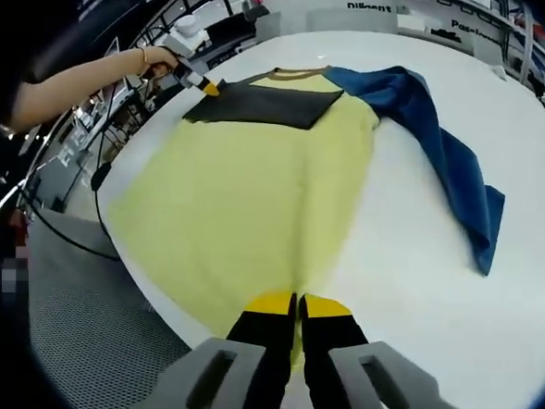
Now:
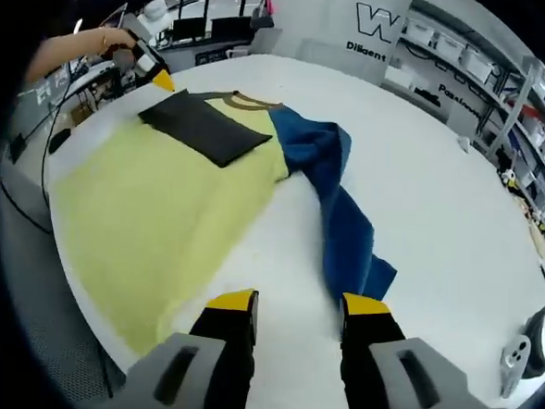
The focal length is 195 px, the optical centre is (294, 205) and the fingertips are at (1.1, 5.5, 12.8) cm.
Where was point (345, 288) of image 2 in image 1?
[473, 220]
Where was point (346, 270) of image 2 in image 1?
[469, 202]
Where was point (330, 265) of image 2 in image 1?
[456, 200]
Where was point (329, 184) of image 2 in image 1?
[425, 119]
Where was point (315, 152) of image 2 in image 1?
[395, 94]
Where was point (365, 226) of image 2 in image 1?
[470, 155]
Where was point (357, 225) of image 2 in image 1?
[463, 155]
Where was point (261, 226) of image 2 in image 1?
[378, 172]
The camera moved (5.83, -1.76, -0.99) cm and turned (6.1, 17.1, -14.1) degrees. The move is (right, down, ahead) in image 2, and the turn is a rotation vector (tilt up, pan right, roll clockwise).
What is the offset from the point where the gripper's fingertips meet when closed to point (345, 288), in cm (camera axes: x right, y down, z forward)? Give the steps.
Same point in image 1: (473, 220)
Lens distortion: too large to triangulate
Depth: about 14.8 cm
Right of the camera: about 4.3 cm
Down from the camera: about 6.9 cm
Offset = (right, down, depth) - fingertips = (4.3, 6.9, 14.8) - (1.1, 5.5, 12.8) = (3.2, 1.4, 2.0) cm
Between the fingers? no
